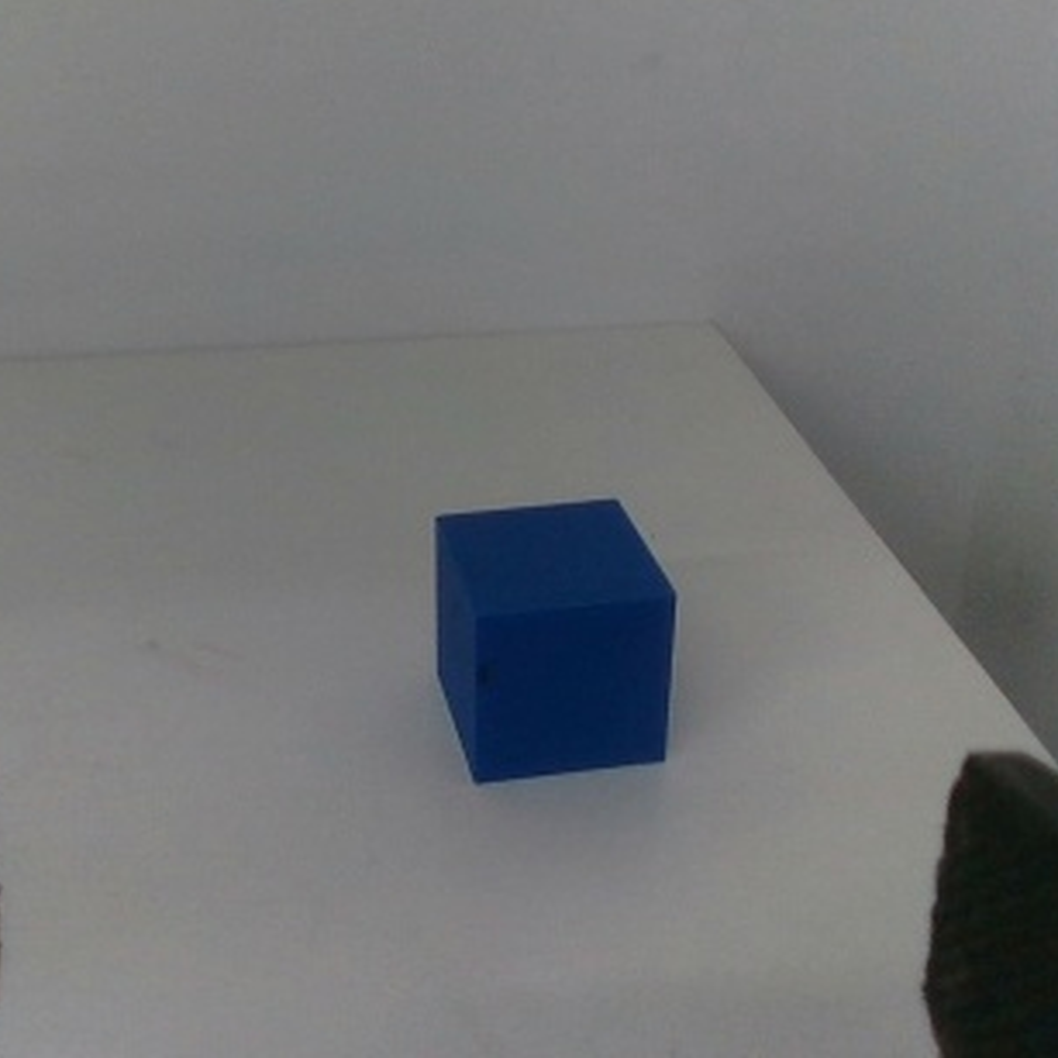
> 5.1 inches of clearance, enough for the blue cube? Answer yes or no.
yes
